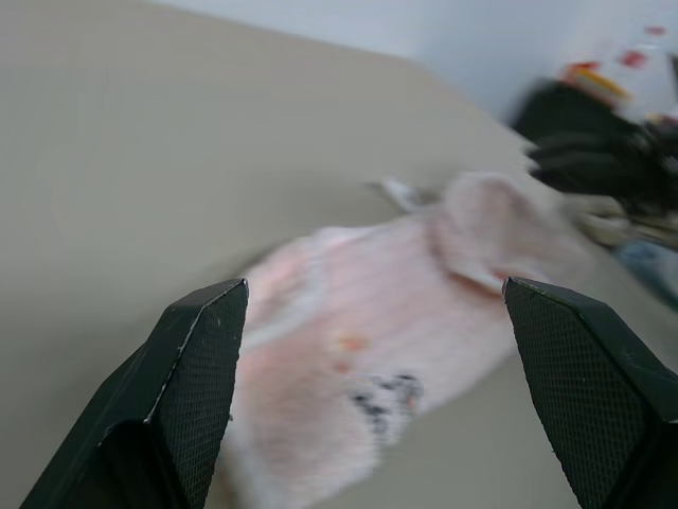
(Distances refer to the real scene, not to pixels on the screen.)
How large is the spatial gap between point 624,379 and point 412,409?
138 mm

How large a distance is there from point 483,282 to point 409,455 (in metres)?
0.136

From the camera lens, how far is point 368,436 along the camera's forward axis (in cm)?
16.9

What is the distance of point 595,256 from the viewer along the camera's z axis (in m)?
0.430

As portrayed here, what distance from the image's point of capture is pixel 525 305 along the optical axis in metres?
0.095

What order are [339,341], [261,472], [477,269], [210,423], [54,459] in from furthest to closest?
[477,269], [339,341], [261,472], [210,423], [54,459]

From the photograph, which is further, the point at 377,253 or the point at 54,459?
the point at 377,253

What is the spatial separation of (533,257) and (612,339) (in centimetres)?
29.5

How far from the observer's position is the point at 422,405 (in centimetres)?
19.3

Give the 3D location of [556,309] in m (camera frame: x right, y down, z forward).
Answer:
(0.042, 0.010, 0.080)

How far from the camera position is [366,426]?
0.172 meters

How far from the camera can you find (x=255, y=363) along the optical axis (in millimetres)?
170

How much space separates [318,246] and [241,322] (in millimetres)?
138

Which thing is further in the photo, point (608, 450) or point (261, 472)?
point (261, 472)

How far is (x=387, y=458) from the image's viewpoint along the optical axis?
0.166 meters

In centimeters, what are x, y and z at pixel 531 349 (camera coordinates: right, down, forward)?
(4.2, 2.1, 9.1)

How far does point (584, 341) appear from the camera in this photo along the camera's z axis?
0.233 ft

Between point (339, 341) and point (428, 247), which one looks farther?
point (428, 247)

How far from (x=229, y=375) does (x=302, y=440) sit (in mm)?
80

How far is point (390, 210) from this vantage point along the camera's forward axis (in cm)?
31.8

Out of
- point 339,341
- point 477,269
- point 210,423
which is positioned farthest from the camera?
point 477,269

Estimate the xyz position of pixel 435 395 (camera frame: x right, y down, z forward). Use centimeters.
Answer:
(4.7, 6.7, 20.2)

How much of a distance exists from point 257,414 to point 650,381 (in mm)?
129
